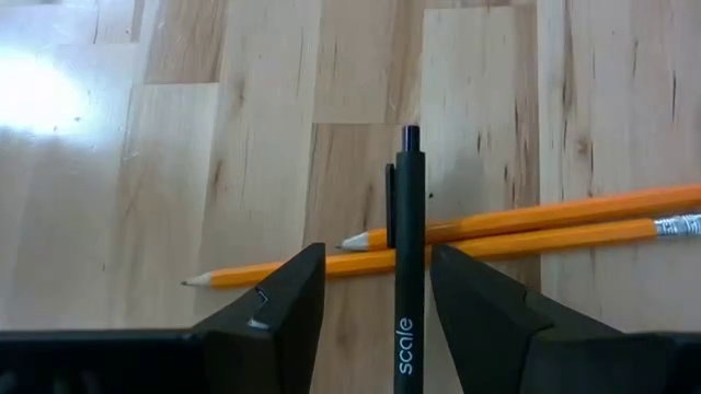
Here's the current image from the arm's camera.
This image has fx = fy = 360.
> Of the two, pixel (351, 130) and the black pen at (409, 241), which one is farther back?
Pixel (351, 130).
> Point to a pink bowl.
I can't spot any pink bowl.
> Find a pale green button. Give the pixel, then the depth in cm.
I can't tell, because I don't see any pale green button.
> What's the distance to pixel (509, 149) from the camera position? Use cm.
Approximately 13.3 centimeters.
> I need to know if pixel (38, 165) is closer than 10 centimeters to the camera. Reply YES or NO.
NO.
